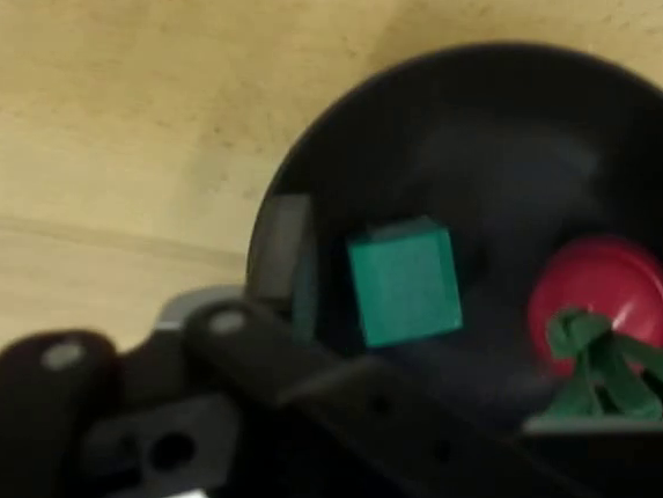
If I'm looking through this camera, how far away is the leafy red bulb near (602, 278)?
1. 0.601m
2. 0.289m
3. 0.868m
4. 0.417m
2
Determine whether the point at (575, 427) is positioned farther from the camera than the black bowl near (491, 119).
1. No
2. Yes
1
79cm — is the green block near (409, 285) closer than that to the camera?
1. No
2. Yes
2
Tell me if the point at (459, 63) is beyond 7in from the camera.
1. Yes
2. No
1
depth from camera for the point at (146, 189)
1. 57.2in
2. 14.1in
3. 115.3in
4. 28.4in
2
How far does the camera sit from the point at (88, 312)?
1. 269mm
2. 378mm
2
